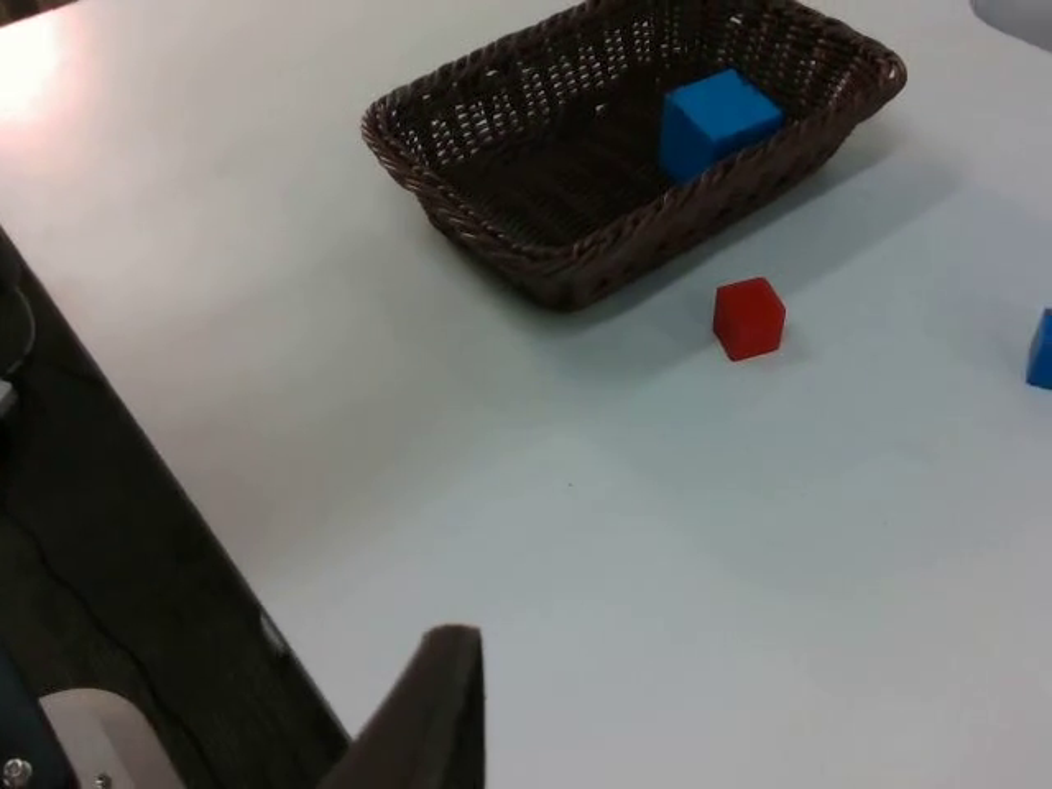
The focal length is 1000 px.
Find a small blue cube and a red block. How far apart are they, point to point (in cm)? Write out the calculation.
Small blue cube: at (717, 115), depth: about 57.4 cm
Red block: at (750, 311), depth: about 52.2 cm
Difference in the image plane: about 11.7 cm
Depth difference = 57.4 - 52.2 = 5.2 cm
Total distance = sqrt(difference in the image plane^2 + depth difference^2) = sqrt(11.7^2 + 5.2^2) = 12.8 cm
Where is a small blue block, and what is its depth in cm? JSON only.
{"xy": [1039, 370], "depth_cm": 51.0}
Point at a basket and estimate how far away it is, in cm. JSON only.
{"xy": [523, 147], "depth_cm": 65.3}
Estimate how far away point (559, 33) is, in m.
0.640
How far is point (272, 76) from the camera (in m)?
0.748
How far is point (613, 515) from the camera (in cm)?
47.4
